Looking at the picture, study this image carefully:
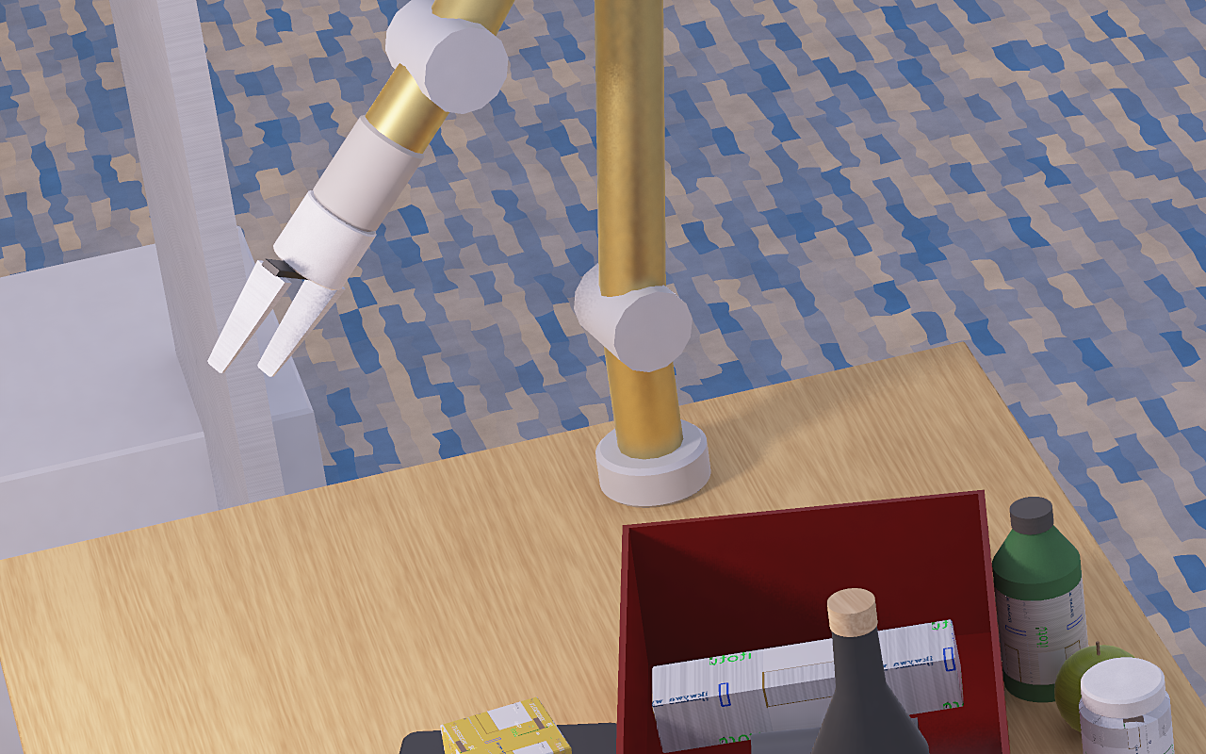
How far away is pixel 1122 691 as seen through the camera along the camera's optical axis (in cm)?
337.0

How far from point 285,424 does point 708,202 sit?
110.8 cm

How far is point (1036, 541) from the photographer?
3513mm

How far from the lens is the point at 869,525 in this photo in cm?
360.1

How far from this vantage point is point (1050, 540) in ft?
11.533

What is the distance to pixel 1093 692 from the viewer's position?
3373 millimetres

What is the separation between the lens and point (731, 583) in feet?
11.898

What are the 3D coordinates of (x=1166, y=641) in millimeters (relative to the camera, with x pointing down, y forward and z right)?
(256, 4885, 547)

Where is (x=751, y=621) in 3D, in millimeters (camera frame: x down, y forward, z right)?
(177, 3642, 107)

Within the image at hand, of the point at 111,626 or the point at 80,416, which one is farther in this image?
the point at 80,416

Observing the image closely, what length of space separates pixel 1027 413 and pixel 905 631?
1901 mm

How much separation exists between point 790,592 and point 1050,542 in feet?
0.702

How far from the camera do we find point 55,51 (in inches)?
252.44

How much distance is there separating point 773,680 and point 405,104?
522mm

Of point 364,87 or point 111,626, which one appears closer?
point 111,626

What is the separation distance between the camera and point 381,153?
3.624 metres

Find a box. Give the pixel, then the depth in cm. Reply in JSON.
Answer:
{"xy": [794, 686], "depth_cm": 339.5}

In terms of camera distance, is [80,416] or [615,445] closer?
[615,445]
